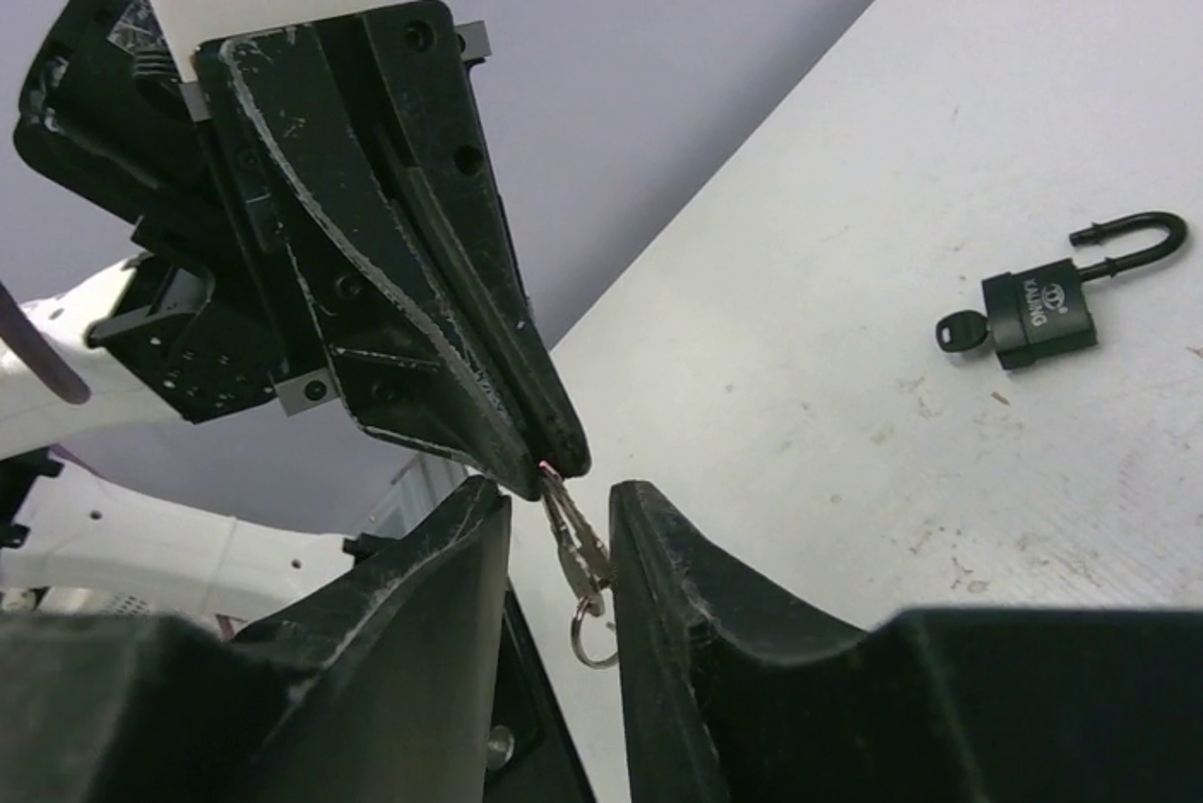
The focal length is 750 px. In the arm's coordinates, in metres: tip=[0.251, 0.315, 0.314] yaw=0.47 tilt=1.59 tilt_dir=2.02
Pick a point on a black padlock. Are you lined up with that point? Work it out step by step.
Black padlock: pixel (1037, 324)
Spot straight below the gripper: (1021, 797)
Error right in the image ≈ 0.098 m
Error up in the image ≈ 0.216 m
Image right, in the arm's axes = (cos(yaw), sin(yaw)) = (cos(0.47), sin(0.47)) = (0.892, 0.453)
Image up, in the arm's axes = (-sin(yaw), cos(yaw)) = (-0.453, 0.892)
Move = error right × image right + error up × image up = 0.098 × (0.892, 0.453) + 0.216 × (-0.453, 0.892) = (-0.010, 0.237) m
New position = tip + move = (0.251, 0.315) + (-0.010, 0.237) = (0.241, 0.552) m
Distance to move = √((-0.010)² + 0.237²) = 0.237 m
Lined up (within 0.02 m)? 0.237 ≥ 0.02, so no
